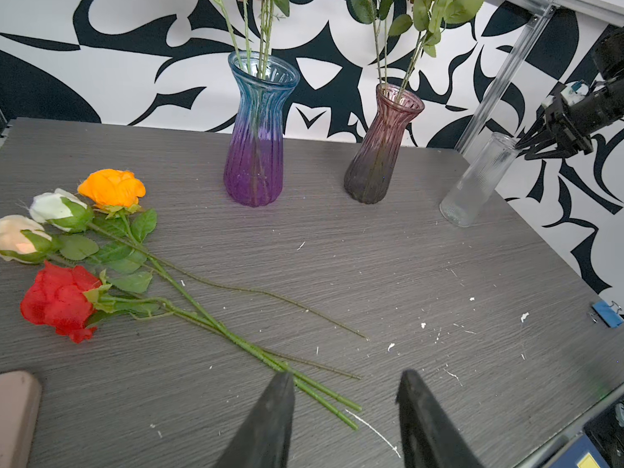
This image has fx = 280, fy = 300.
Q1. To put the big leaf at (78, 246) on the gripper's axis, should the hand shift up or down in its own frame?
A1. Down

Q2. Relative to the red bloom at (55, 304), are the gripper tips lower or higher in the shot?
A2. Lower

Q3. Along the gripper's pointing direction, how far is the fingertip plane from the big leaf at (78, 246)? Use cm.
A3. ~25.9 cm

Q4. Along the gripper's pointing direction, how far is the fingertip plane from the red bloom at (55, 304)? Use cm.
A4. ~15.7 cm

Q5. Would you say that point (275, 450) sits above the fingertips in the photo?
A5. No

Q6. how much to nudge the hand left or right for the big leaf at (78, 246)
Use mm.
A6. Left by 348 mm

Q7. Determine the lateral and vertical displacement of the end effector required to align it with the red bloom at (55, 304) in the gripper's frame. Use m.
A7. Left by 0.286 m, then down by 0.101 m

